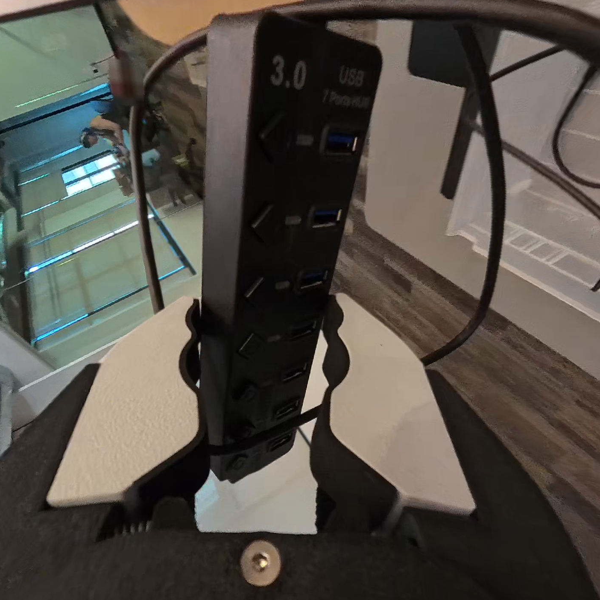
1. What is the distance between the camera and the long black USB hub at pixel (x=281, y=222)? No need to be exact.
roughly 10 cm
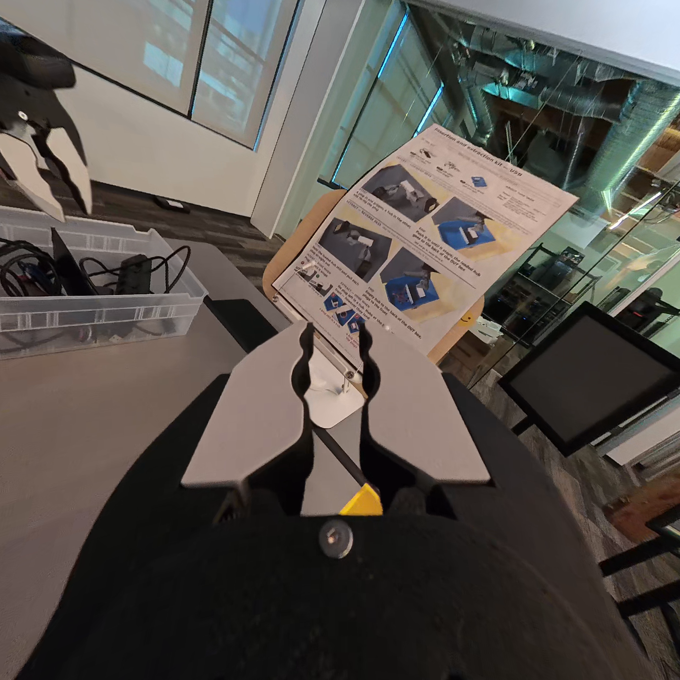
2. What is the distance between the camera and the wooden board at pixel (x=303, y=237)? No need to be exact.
roughly 51 cm
